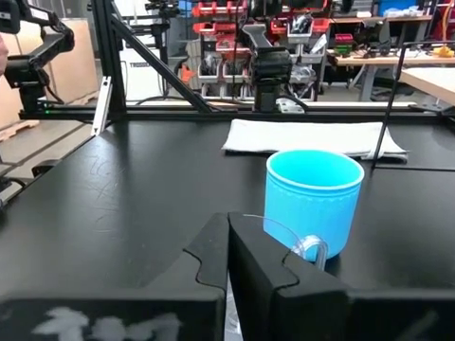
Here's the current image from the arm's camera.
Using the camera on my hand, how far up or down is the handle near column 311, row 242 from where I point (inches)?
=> down by 2.7
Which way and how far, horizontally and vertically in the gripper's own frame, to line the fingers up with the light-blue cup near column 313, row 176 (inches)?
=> right by 4.5, then down by 2.5
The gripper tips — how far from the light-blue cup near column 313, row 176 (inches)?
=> 9.7
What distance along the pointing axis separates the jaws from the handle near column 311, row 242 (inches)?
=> 3.6
